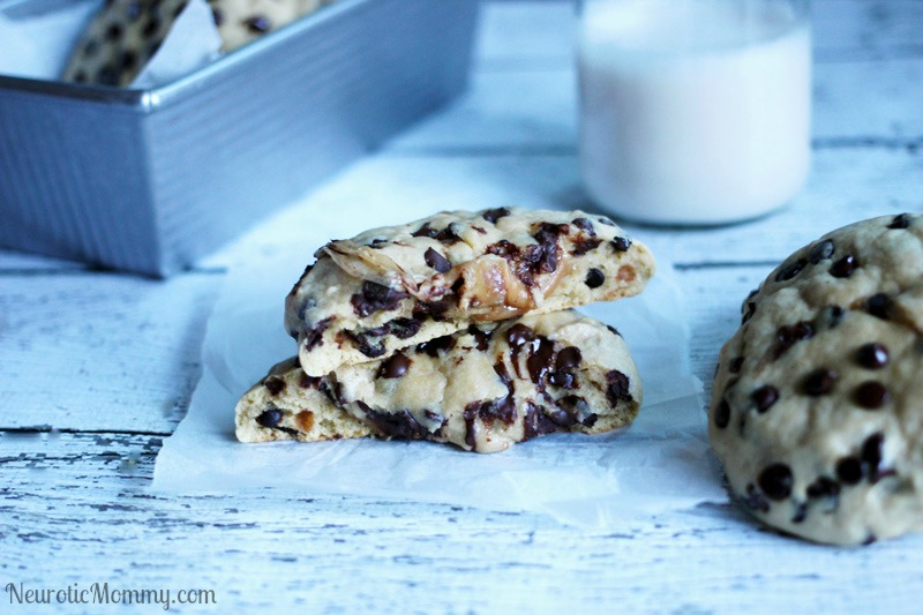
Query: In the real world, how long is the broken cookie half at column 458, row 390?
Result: 3.7 inches
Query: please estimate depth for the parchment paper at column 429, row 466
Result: 14.3 inches
